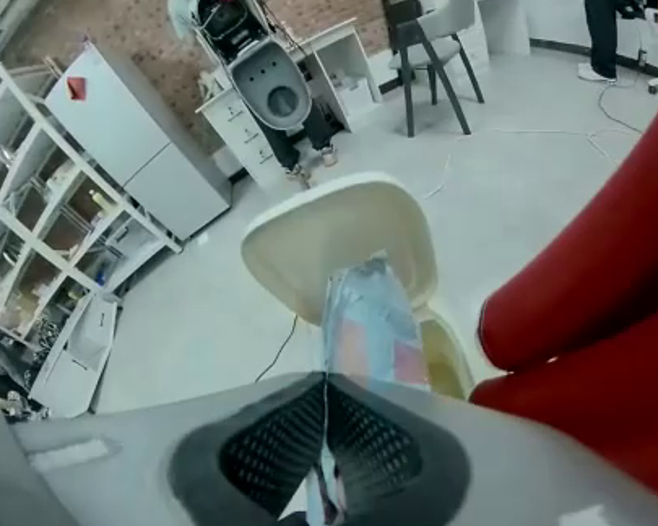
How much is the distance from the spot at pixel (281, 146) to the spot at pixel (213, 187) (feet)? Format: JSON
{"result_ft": 2.2}

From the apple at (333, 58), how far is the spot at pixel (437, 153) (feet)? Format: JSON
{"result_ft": null}

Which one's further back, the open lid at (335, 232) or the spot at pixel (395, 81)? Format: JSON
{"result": "spot at pixel (395, 81)"}

